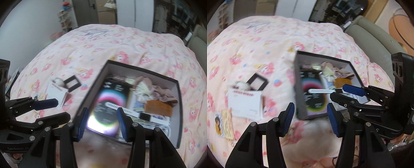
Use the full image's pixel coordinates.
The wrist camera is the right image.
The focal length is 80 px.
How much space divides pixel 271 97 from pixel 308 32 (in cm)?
65.3

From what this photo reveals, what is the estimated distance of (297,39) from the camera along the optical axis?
0.401 metres

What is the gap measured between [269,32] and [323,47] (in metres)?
0.447

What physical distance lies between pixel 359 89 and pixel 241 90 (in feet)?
1.071

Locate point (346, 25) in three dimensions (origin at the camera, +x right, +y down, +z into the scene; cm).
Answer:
(66.1, -108.5, 104.0)

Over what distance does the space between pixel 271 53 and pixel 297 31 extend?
37.8cm

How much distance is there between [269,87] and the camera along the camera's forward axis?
0.267 meters

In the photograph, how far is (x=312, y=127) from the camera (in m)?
0.193

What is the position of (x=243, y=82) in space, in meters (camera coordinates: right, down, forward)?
(-0.256, -0.010, 0.232)

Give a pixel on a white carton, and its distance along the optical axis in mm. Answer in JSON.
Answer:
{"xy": [244, 103], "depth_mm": 184}

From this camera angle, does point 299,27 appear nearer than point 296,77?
No

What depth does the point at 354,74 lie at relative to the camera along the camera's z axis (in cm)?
36.0

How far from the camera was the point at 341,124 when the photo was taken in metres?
0.072

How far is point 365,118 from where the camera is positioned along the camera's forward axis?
0.068 metres

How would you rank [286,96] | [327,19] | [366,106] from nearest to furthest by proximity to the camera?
[366,106] < [286,96] < [327,19]

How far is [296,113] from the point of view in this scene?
0.235m

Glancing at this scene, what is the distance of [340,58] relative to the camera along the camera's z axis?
52.5 cm

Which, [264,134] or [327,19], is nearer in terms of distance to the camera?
[264,134]
